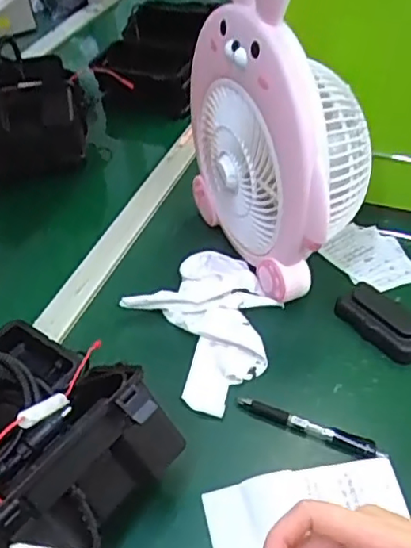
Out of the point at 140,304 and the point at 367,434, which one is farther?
the point at 140,304

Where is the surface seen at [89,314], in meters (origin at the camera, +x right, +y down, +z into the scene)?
(-0.122, 0.043, 0.652)

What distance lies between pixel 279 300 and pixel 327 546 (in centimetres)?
34.3

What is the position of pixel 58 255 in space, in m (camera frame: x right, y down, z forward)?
(-0.236, -0.028, 1.003)

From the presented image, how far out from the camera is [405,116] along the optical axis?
0.756m

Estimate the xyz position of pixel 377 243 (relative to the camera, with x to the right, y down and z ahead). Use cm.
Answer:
(20.1, -3.6, 71.8)

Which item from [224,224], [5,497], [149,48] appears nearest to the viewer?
[5,497]

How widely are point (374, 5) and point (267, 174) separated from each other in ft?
0.611

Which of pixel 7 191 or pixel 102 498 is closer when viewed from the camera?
pixel 102 498

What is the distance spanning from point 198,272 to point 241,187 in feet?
0.378

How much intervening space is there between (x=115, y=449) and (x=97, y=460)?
16mm

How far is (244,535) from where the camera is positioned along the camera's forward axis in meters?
0.486

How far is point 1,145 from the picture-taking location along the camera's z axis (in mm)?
872

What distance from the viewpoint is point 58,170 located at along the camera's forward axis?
0.901 meters

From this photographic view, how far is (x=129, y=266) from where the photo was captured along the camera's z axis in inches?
27.07

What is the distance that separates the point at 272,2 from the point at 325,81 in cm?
8.5

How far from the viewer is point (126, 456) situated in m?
0.469

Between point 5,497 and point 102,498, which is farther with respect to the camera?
point 102,498

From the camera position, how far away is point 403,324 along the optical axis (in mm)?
612

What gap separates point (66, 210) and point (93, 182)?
62 mm

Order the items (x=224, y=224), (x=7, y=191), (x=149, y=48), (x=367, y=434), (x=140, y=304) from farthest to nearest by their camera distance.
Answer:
(x=149, y=48)
(x=7, y=191)
(x=224, y=224)
(x=140, y=304)
(x=367, y=434)

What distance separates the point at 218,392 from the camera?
59.2cm

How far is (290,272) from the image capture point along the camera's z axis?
63.7cm
